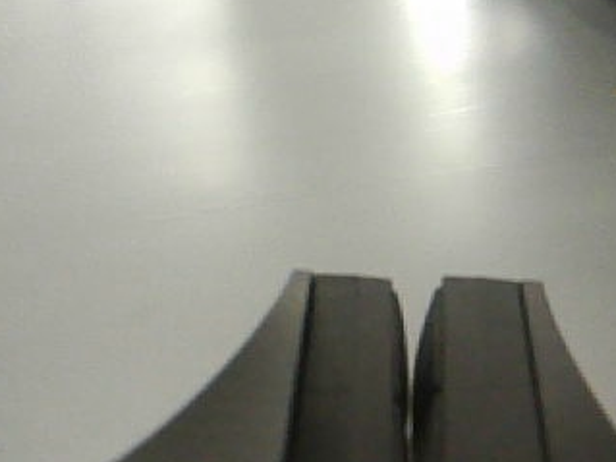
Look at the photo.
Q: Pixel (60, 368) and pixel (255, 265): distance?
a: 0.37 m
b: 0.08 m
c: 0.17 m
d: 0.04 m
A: a: 0.37 m
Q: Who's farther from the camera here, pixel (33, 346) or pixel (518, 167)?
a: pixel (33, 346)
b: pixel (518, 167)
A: b: pixel (518, 167)
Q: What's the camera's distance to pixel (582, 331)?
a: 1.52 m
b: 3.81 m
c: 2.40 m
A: a: 1.52 m
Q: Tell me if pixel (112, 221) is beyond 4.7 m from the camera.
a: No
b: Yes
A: a: No
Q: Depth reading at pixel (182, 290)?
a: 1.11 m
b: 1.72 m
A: b: 1.72 m
